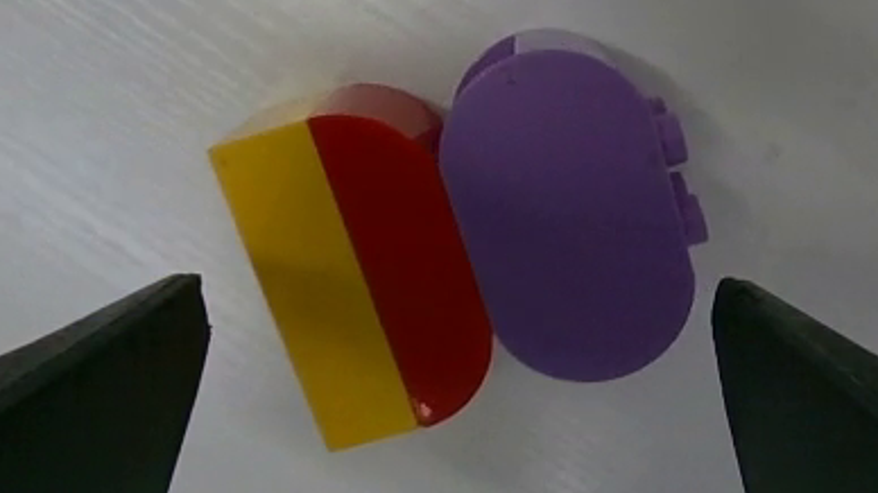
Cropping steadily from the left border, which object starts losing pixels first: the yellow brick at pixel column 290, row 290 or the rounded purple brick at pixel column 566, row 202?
the yellow brick
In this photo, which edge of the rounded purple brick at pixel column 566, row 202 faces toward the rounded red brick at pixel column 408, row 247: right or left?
left
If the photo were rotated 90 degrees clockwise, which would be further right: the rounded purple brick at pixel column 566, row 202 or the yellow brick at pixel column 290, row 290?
the rounded purple brick
